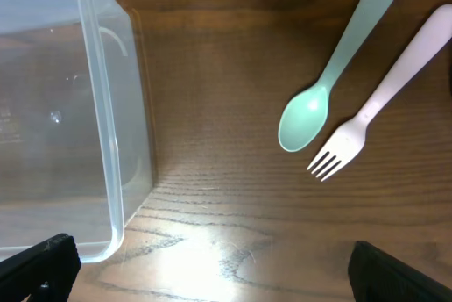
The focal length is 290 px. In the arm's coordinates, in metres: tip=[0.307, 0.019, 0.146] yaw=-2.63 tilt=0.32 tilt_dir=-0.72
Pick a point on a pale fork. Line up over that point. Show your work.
Pale fork: pixel (343, 146)
Spot straight below the gripper: (229, 174)
Offset right in the image ≈ 0.091 m
Offset up in the image ≈ 0.028 m
Image right, in the arm's axes = (cos(yaw), sin(yaw)) = (cos(-2.63), sin(-2.63)) = (-0.872, -0.490)
Image up, in the arm's axes = (-sin(yaw), cos(yaw)) = (0.490, -0.872)
Move = offset right * image right + offset up * image up = 0.091 * (-0.872, -0.490) + 0.028 * (0.490, -0.872) = (-0.066, -0.069) m
Goal = tip + move = (0.307, 0.019) + (-0.066, -0.069) = (0.241, -0.050) m
Length of the move = sqrt((-0.066)^2 + (-0.069)^2) = 0.095 m
Already lined up (within 0.02 m)? 0.095 >= 0.02, so no
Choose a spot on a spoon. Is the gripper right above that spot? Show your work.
Spoon: pixel (304, 115)
Spot straight below the gripper: (229, 174)
Offset right in the image ≈ 0.060 m
Offset up in the image ≈ 0.051 m
Image right, in the arm's axes = (cos(yaw), sin(yaw)) = (cos(-2.63), sin(-2.63)) = (-0.872, -0.490)
Image up, in the arm's axes = (-sin(yaw), cos(yaw)) = (0.490, -0.872)
Move = offset right * image right + offset up * image up = 0.060 * (-0.872, -0.490) + 0.051 * (0.490, -0.872) = (-0.027, -0.074) m
Goal = tip + move = (0.307, 0.019) + (-0.027, -0.074) = (0.280, -0.055) m
Length of the move = sqrt((-0.027)^2 + (-0.074)^2) = 0.079 m
Lined up (within 0.02 m)? 0.079 >= 0.02, so no
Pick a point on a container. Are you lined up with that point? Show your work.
Container: pixel (41, 165)
Spot straight below the gripper: (229, 174)
Offset right in the image ≈ -0.179 m
Offset up in the image ≈ 0.003 m
Image right, in the arm's axes = (cos(yaw), sin(yaw)) = (cos(-2.63), sin(-2.63)) = (-0.872, -0.490)
Image up, in the arm's axes = (-sin(yaw), cos(yaw)) = (0.490, -0.872)
Move = offset right * image right + offset up * image up = -0.179 * (-0.872, -0.490) + 0.003 * (0.490, -0.872) = (0.158, 0.085) m
Goal = tip + move = (0.307, 0.019) + (0.158, 0.085) = (0.465, 0.104) m
Length of the move = sqrt(0.158^2 + 0.085^2) = 0.179 m
Lined up (within 0.02 m)? 0.179 >= 0.02, so no
